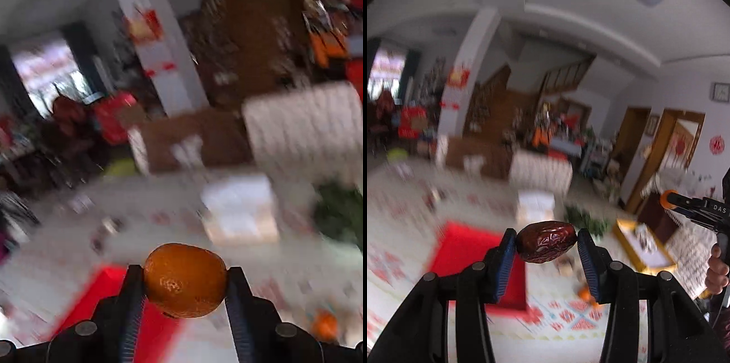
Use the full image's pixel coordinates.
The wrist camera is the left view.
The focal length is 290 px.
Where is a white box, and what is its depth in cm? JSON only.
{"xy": [241, 207], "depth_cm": 54.4}
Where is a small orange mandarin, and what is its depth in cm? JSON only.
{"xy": [185, 280], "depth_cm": 10.7}
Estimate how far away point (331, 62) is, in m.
2.038
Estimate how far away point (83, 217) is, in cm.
92.6
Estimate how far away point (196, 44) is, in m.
3.206
